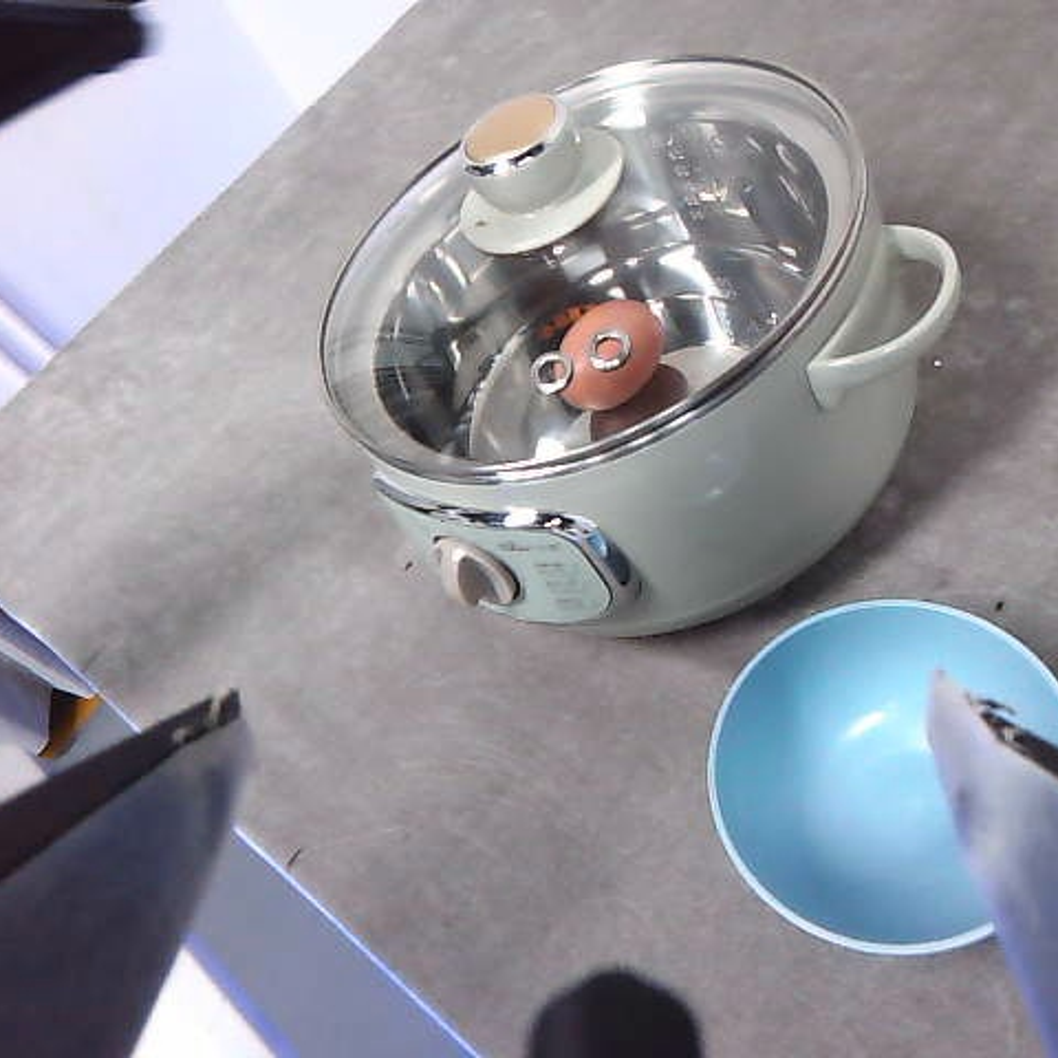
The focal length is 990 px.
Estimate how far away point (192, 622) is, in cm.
57.7
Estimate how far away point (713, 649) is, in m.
0.439
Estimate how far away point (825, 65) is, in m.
0.653
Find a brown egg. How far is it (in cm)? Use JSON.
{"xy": [616, 347], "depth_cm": 44.2}
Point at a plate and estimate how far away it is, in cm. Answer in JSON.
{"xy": [895, 770], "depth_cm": 36.6}
